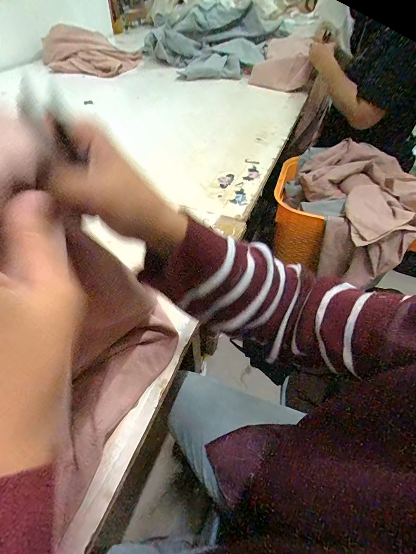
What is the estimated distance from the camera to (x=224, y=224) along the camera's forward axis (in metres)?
0.575

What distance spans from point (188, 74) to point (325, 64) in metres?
0.499

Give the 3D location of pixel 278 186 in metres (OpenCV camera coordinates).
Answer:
(0.220, -0.283, 0.917)

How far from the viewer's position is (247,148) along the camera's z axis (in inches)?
32.58

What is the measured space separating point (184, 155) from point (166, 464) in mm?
902

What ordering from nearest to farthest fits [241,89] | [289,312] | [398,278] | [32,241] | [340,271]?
[32,241], [289,312], [340,271], [241,89], [398,278]

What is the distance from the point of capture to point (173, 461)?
80.7 cm

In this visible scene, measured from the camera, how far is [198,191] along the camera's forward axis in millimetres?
646

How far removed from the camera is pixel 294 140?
147.2 centimetres

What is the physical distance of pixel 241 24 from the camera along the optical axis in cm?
138.5

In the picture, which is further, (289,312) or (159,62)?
(159,62)

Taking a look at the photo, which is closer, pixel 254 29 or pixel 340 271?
pixel 340 271

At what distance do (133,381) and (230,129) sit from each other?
834 mm

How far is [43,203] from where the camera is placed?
0.138 meters

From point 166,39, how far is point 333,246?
45.83 inches

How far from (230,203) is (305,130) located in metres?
0.969

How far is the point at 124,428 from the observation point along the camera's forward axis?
0.343m

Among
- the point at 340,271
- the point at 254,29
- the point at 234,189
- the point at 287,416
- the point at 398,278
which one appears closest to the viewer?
the point at 287,416

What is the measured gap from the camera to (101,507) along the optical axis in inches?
11.61

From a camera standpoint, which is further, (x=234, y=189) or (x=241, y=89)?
(x=241, y=89)

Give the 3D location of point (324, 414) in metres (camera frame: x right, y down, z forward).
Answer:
(0.153, 0.181, 0.386)

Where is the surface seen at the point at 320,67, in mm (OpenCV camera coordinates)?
(398, -743, 1037)

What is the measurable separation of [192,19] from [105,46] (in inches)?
15.50
